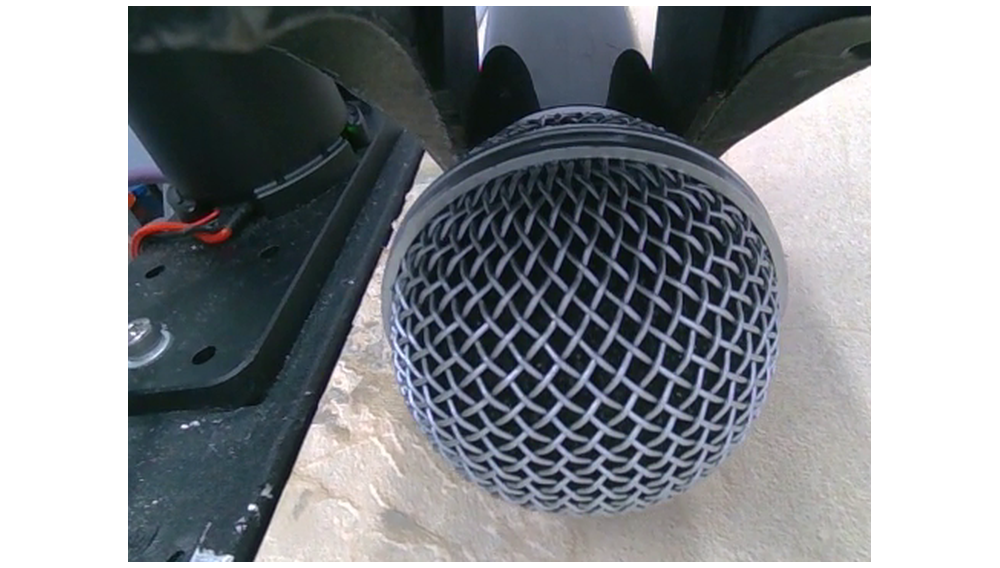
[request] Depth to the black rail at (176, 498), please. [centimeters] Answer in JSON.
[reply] {"value_cm": 13.6}
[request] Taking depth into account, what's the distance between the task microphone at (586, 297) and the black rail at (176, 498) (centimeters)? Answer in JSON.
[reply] {"value_cm": 10.5}
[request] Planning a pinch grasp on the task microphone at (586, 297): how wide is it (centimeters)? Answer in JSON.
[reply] {"value_cm": 5.8}
